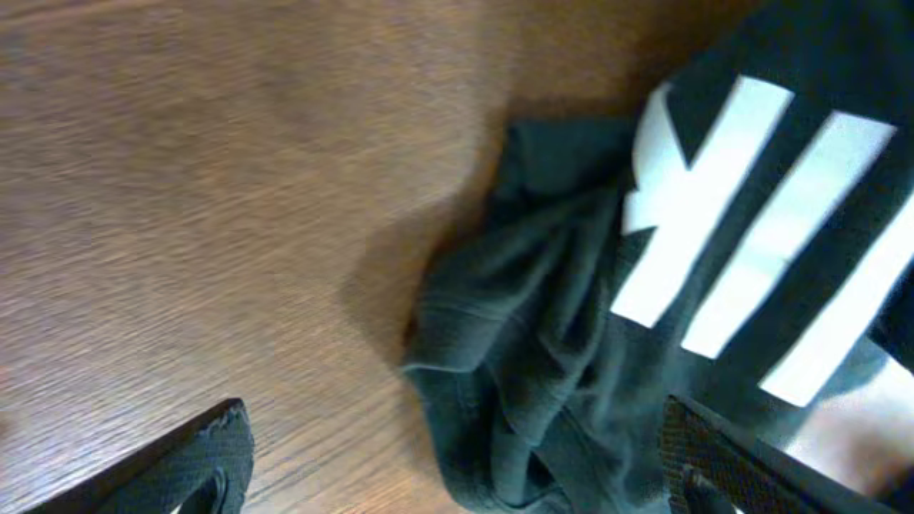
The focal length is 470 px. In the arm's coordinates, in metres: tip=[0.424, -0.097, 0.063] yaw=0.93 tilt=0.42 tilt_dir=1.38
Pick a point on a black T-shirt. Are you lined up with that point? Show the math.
Black T-shirt: pixel (683, 266)
Going straight down, the gripper lands at: (374, 298)
Gap right in the picture ≈ 0.087 m
Gap up in the picture ≈ 0.017 m
Picture right, in the arm's axes = (cos(yaw), sin(yaw)) = (cos(0.93), sin(0.93)) = (0.598, 0.802)
Picture up, in the arm's axes = (-sin(yaw), cos(yaw)) = (-0.802, 0.598)
Move = gap right × picture right + gap up × picture up = 0.087 × (0.598, 0.802) + 0.017 × (-0.802, 0.598) = (0.038, 0.080) m
Goal = tip + move = (0.424, -0.097) + (0.038, 0.080) = (0.462, -0.017) m
Length of the move = √(0.038² + 0.080²) = 0.089 m
Lined up (within 0.02 m)? 0.089 ≥ 0.02, so no
